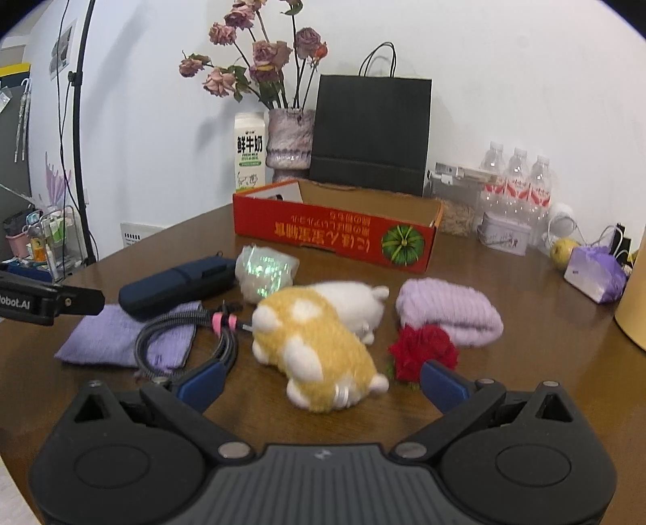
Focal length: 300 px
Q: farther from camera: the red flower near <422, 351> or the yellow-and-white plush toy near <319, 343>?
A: the red flower
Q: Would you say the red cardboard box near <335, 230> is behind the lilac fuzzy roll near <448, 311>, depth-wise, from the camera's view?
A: yep
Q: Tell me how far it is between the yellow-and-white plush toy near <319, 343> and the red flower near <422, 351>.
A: about 81 mm
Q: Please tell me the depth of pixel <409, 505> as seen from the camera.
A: about 40 mm
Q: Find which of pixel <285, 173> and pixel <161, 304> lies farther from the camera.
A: pixel <285, 173>
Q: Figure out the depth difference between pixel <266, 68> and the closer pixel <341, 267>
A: about 71 mm
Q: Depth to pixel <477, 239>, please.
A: about 580 mm
